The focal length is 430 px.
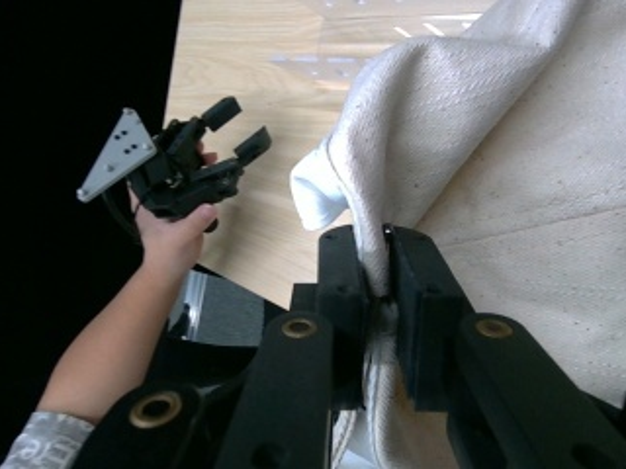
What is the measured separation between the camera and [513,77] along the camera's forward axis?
114mm

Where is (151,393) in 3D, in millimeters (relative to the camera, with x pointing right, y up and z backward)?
(-23, -23, -61)

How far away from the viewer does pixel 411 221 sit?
0.142m

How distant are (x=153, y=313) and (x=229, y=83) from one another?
29.0cm

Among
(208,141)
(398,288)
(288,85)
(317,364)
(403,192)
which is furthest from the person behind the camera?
(208,141)

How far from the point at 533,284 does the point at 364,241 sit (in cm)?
9.3

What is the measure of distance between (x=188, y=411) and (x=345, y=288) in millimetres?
36

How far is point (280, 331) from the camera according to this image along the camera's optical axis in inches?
2.86

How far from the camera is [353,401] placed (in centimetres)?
8.5

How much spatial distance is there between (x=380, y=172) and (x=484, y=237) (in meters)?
0.076

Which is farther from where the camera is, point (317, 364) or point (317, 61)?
point (317, 61)

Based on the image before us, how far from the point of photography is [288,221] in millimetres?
469

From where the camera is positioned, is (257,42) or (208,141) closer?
(257,42)

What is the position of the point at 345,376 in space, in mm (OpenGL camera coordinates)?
(6, -28, -83)

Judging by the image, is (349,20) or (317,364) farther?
(349,20)

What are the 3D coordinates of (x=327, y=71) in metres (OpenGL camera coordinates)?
(0.015, 0.167, -0.434)

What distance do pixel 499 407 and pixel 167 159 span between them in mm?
381

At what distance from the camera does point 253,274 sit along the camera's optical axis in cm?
50.4

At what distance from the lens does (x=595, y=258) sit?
5.55 inches

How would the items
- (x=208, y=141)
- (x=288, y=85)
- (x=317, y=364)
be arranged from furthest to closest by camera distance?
(x=208, y=141), (x=288, y=85), (x=317, y=364)

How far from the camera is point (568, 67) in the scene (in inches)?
5.59

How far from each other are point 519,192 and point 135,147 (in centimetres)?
30.8

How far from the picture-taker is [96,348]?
1.567ft
